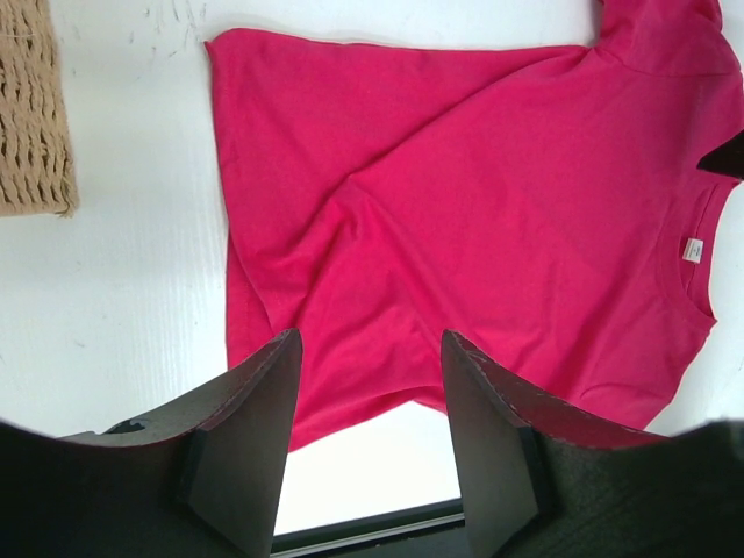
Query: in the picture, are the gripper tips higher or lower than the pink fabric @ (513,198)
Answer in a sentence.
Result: In the picture, the gripper tips appear lower than the pink fabric @ (513,198).
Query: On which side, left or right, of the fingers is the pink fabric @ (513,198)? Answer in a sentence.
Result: Compared with the jaws, the pink fabric @ (513,198) is off to the right.
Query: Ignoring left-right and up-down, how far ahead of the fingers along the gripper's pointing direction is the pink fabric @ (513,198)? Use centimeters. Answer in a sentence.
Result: Depth-wise, along the approach, the pink fabric @ (513,198) lies in front of the fingers by 27.4 centimeters.
